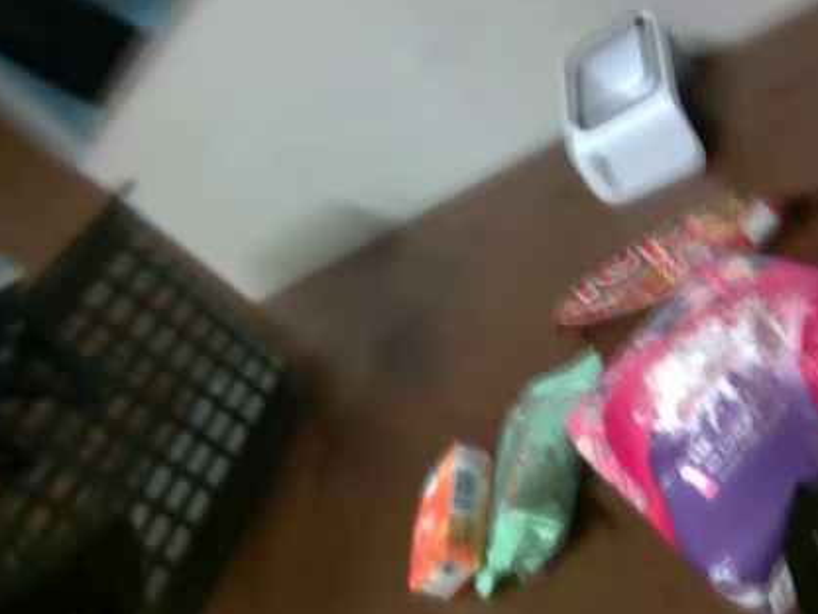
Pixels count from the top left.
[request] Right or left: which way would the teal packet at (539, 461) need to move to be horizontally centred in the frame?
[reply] left
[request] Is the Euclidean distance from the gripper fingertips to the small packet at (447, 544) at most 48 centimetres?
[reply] Yes.
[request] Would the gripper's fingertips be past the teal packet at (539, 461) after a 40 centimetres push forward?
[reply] Yes.
